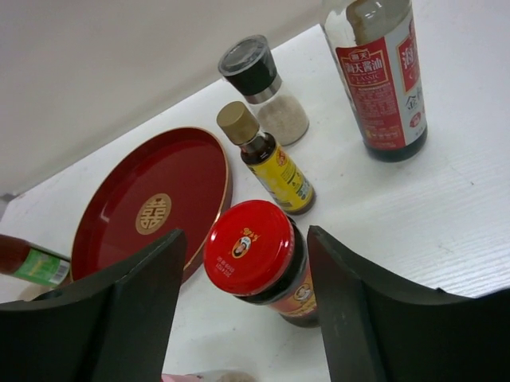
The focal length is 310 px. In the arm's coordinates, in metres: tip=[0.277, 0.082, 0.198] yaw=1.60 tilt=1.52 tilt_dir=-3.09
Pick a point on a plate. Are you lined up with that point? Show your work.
Plate: at (172, 183)
Going straight down, the gripper lands at: (352, 321)
Error right in the picture ≈ -0.237 m
Error up in the picture ≈ 0.242 m
Picture right, in the arm's axes = (cos(yaw), sin(yaw)) = (cos(1.60), sin(1.60)) = (-0.029, 1.000)
Picture up, in the arm's axes = (-sin(yaw), cos(yaw)) = (-1.000, -0.029)
Move = error right × picture right + error up × picture up = -0.237 × (-0.029, 1.000) + 0.242 × (-1.000, -0.029) = (-0.235, -0.244) m
New position = tip + move = (0.277, 0.082) + (-0.235, -0.244) = (0.042, -0.162) m
Distance to move = √((-0.235)² + (-0.244)²) = 0.339 m
Lined up (within 0.02 m)? 0.339 ≥ 0.02, so no
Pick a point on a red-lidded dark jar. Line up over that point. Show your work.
Red-lidded dark jar: at (256, 254)
Going straight down, the gripper lands at: (352, 321)
Error right in the picture ≈ -0.021 m
Error up in the picture ≈ 0.015 m
Picture right, in the arm's axes = (cos(yaw), sin(yaw)) = (cos(1.60), sin(1.60)) = (-0.029, 1.000)
Picture up, in the arm's axes = (-sin(yaw), cos(yaw)) = (-1.000, -0.029)
Move = error right × picture right + error up × picture up = -0.021 × (-0.029, 1.000) + 0.015 × (-1.000, -0.029) = (-0.014, -0.021) m
New position = tip + move = (0.277, 0.082) + (-0.014, -0.021) = (0.263, 0.061) m
Distance to move = √((-0.014)² + (-0.021)²) = 0.025 m
Lined up already (within 0.02 m)? 0.025 ≥ 0.02, so no
